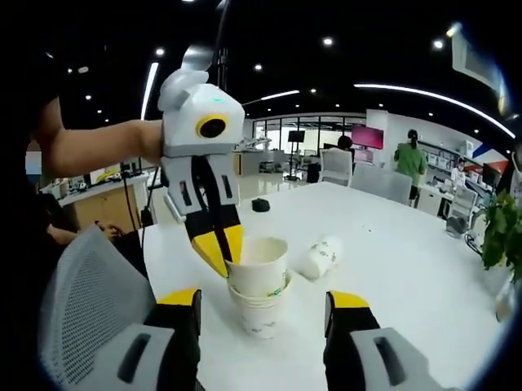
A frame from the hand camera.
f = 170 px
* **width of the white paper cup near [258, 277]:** 0.057 m
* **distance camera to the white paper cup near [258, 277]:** 0.148 m
